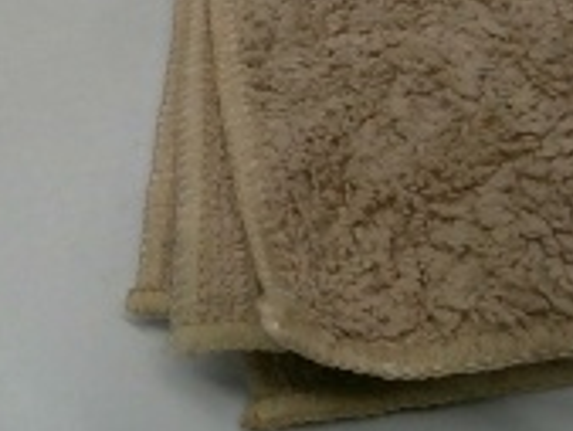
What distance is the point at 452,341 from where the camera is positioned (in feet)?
0.404

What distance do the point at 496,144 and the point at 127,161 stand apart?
0.260 feet

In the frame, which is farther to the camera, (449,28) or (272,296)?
(449,28)

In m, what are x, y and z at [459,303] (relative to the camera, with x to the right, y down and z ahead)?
(0.027, 0.014, 0.124)

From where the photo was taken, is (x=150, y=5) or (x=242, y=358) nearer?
(x=242, y=358)

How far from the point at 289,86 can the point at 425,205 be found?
0.037m

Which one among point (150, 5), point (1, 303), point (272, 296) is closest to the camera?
point (272, 296)

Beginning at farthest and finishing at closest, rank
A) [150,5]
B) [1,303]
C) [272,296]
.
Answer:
[150,5] → [1,303] → [272,296]

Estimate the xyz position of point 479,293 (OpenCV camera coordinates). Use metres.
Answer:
(0.031, 0.012, 0.125)

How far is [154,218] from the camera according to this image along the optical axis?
6.02 inches

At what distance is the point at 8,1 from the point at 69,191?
7.2 cm

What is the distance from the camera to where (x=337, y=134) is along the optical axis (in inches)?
5.56

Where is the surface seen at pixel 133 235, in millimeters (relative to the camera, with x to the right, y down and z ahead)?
(-33, 4, 155)

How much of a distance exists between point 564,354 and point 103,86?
0.117 metres

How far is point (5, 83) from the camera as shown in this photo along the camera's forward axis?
18.2 centimetres

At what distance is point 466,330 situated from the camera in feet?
0.406

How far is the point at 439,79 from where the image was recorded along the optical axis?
0.477 ft

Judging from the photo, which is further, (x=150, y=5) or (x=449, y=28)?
(x=150, y=5)

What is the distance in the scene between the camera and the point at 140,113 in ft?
0.566

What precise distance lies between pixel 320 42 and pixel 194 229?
1.94 inches

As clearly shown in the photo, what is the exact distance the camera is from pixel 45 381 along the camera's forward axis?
5.53 inches

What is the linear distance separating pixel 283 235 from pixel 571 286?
4.7 centimetres

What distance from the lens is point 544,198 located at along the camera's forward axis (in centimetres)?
13.2
